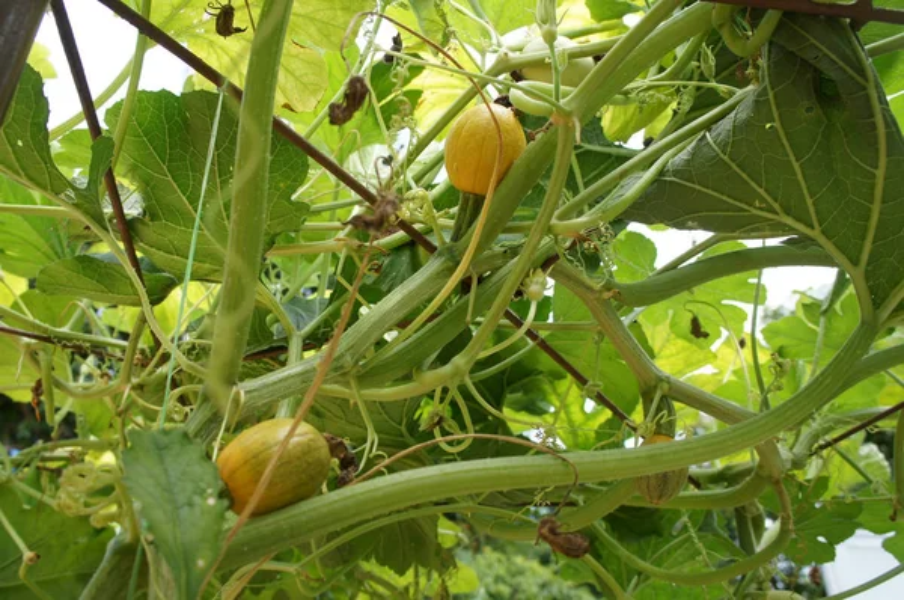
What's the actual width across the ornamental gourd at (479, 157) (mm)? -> The span of the ornamental gourd at (479, 157) from edge to edge is 44 millimeters.
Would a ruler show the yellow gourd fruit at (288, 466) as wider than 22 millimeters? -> yes
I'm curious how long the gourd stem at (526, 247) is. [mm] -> In real life, the gourd stem at (526, 247) is about 170 millimeters long.
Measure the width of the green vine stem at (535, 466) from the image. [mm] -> The width of the green vine stem at (535, 466) is 17 millimeters.
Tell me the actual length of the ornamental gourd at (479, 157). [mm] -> In real life, the ornamental gourd at (479, 157) is about 94 millimeters long.
